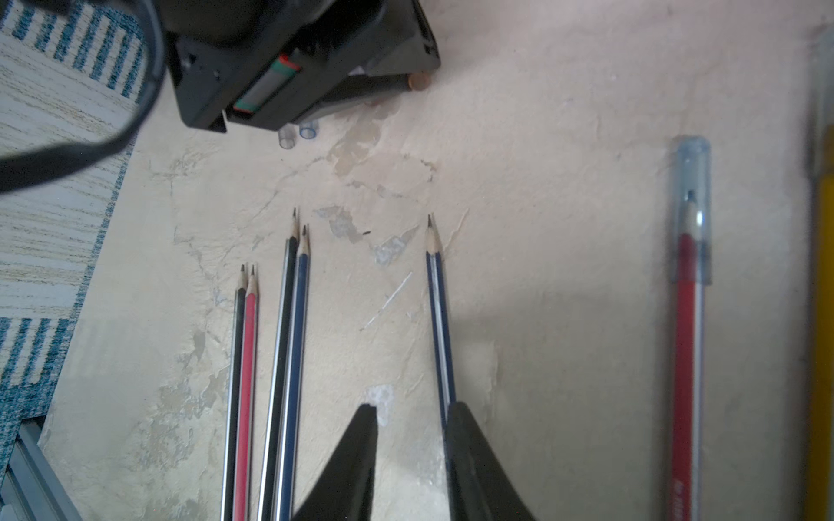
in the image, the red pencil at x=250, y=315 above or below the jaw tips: Above.
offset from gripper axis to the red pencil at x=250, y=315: Left by 102 millimeters and down by 24 millimeters.
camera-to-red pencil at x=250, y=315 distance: 183 millimeters.
